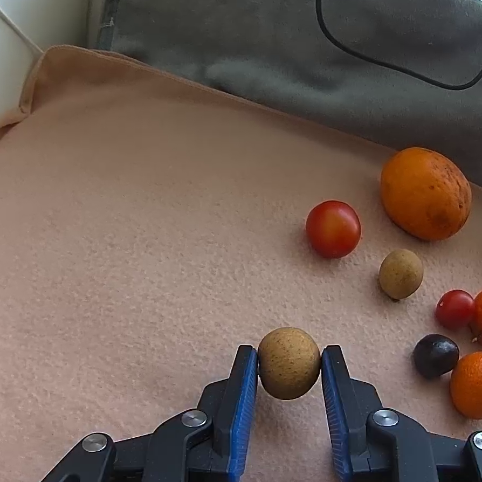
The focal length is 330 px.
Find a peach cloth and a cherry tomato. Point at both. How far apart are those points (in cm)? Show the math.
Peach cloth: pixel (90, 265), depth ≈ 13.5 cm
Cherry tomato: pixel (333, 226), depth ≈ 17.8 cm
Difference across the image ≈ 11.9 cm
Depth difference = 17.8 - 13.5 = 4.3 cm
Straight-line distance = √(difference across the image² + depth difference²) = √(11.9² + 4.3²) = 12.7 cm
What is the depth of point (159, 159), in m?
0.19
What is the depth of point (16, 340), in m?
0.10
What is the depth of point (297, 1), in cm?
19.3
